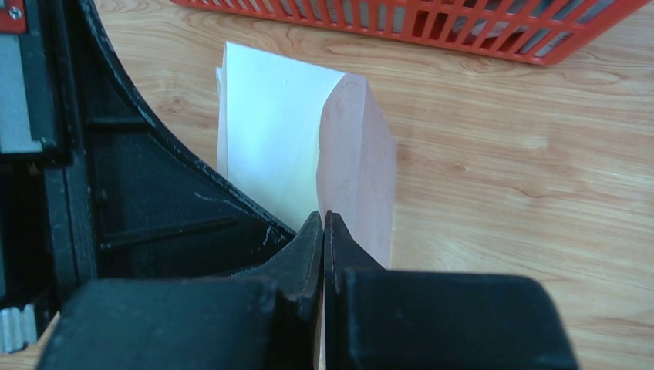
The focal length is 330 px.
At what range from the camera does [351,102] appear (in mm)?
162

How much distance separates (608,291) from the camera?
24.7 cm

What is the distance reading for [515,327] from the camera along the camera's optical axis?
31mm

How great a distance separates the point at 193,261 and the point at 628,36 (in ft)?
1.259

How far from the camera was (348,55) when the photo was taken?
31.5 centimetres

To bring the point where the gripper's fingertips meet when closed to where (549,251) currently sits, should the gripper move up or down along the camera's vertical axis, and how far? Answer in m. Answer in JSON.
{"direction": "down", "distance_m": 0.036}

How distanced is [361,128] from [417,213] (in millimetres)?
137

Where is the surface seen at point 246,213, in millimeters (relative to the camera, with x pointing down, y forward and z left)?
(12, 133, 31)

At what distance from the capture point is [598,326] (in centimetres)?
24.4

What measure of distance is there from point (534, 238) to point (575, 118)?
109 millimetres

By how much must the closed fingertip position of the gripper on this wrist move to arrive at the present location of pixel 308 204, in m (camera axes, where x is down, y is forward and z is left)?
(-0.009, -0.004, 0.001)

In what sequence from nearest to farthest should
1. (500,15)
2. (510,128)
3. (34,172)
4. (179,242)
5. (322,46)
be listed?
(34,172), (179,242), (500,15), (510,128), (322,46)

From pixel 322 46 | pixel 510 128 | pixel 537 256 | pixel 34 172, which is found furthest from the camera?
pixel 322 46

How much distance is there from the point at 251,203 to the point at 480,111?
238 millimetres

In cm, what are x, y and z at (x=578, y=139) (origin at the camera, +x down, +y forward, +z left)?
(-3.6, 27.2, -21.1)

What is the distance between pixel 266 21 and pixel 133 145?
0.270 meters

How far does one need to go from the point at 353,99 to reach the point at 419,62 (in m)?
0.173

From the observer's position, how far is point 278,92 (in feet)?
0.470

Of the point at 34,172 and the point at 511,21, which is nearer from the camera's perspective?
the point at 34,172

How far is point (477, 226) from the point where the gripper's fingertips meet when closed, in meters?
0.179

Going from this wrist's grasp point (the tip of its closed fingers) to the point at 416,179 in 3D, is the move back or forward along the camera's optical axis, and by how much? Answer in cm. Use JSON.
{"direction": "forward", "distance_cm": 13.4}

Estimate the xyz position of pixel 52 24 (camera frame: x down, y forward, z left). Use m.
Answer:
(-0.044, 0.090, 0.074)

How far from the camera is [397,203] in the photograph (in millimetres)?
281

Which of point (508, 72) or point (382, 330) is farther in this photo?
point (508, 72)

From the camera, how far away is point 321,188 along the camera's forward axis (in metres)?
0.147

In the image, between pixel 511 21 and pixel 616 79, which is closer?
pixel 511 21

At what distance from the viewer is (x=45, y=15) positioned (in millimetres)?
87
